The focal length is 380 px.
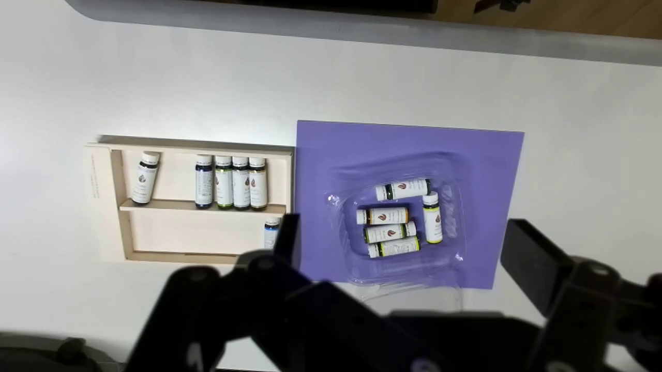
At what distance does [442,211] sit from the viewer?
58.1 cm

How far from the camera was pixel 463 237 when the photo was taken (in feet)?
1.97

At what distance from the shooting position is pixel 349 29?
1.648 feet

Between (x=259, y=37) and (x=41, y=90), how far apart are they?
0.31 m

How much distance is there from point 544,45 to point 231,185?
1.557 ft

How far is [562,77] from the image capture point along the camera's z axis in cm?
52.8

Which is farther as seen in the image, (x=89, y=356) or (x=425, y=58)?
(x=89, y=356)

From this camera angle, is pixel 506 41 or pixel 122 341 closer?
pixel 506 41

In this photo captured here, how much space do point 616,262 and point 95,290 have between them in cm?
85.8

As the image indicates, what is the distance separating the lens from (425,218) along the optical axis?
1.858ft

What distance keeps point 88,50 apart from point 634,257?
880 mm

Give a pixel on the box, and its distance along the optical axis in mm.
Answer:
[191, 230], 593 mm

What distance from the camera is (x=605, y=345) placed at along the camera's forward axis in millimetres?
78

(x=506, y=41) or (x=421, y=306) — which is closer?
(x=506, y=41)

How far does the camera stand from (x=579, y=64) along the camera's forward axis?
0.52 metres

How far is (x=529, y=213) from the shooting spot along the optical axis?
59.3 centimetres

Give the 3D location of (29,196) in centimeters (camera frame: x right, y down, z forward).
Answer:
(-45.4, 1.2, 56.9)

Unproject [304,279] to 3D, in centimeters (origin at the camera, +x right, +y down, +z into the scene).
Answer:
(-0.8, 2.6, 10.5)

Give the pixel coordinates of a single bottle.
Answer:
[271,234]
